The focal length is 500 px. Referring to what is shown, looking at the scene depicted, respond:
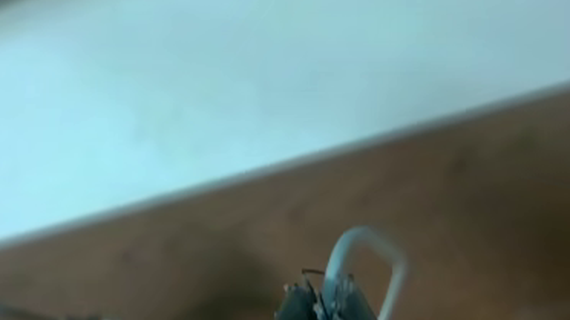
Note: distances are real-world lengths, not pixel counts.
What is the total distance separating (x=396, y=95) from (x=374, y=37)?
0.103 meters

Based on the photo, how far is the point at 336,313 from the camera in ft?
0.269

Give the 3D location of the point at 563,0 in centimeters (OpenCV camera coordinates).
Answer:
(33.3, -19.1, 57.1)

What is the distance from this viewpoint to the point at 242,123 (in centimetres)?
71.3

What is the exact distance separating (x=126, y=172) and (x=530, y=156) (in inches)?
23.18

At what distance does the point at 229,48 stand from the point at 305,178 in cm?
23.9

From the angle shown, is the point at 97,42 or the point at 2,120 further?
the point at 2,120

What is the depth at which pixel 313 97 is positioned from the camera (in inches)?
26.76

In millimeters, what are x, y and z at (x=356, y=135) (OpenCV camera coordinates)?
(107, -36, 733)

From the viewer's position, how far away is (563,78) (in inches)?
25.82

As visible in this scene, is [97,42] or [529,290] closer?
[529,290]

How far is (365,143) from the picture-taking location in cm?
74.5

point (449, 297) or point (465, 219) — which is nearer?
point (449, 297)

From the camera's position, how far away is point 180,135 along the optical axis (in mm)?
730

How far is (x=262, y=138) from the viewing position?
0.737m

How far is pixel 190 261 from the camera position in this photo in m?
0.745

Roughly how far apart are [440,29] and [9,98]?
567 mm

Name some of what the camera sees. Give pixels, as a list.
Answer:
- white cable (339,251)
